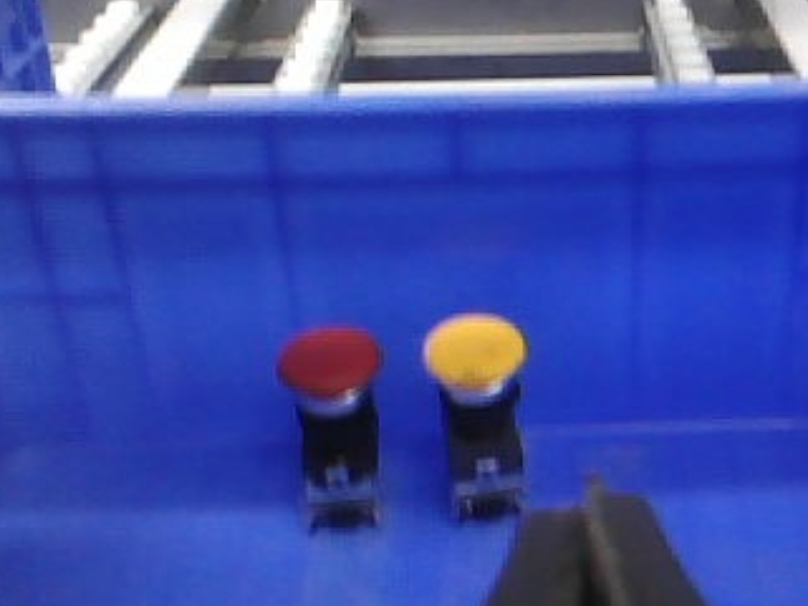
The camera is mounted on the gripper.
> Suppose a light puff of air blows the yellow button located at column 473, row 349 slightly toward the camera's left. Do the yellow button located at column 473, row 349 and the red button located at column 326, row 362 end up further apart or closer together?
closer together
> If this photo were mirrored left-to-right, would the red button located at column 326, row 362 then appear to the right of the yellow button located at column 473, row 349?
yes
